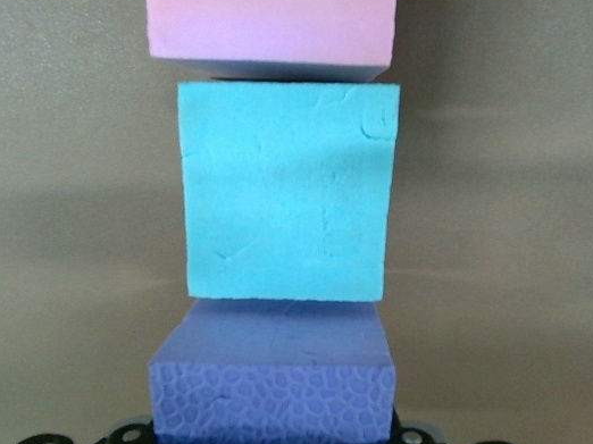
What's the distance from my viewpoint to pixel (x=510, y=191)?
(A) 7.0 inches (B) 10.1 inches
(A) 7.0 inches
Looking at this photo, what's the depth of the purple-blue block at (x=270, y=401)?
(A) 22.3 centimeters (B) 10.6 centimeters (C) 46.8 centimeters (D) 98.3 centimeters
(B) 10.6 centimeters
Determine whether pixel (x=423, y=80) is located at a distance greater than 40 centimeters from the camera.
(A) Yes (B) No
(B) No
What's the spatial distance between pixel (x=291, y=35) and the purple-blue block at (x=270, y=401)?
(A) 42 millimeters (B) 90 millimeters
(B) 90 millimeters
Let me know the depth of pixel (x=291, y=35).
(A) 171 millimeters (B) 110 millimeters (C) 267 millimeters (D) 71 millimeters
(B) 110 millimeters
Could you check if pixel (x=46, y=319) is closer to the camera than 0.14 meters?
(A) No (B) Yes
(A) No
